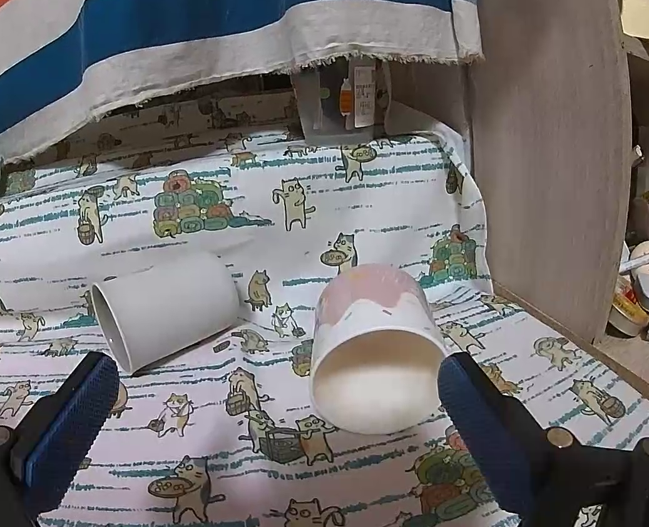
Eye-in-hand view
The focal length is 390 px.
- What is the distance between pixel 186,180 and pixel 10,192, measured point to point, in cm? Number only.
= 26.2
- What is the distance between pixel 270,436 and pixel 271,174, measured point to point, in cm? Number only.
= 23.1
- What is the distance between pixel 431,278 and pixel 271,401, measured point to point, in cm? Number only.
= 25.3
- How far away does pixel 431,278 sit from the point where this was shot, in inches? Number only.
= 17.2
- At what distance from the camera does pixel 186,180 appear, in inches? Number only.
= 13.1
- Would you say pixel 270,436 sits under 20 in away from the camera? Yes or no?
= Yes
